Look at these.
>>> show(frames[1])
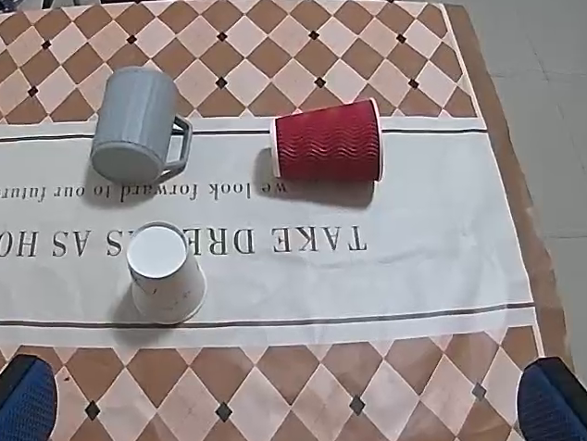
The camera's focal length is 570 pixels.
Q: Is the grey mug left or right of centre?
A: left
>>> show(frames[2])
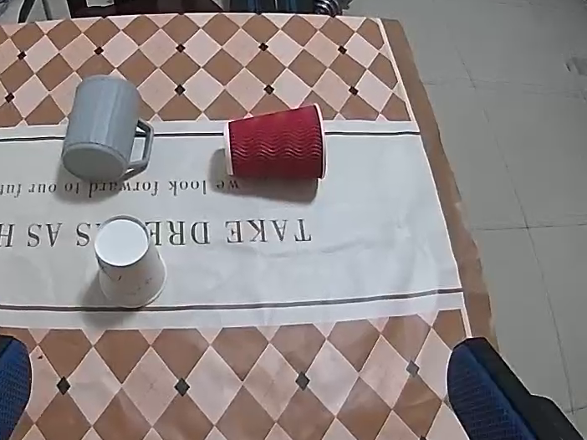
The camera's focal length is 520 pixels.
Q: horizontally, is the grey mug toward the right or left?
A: left
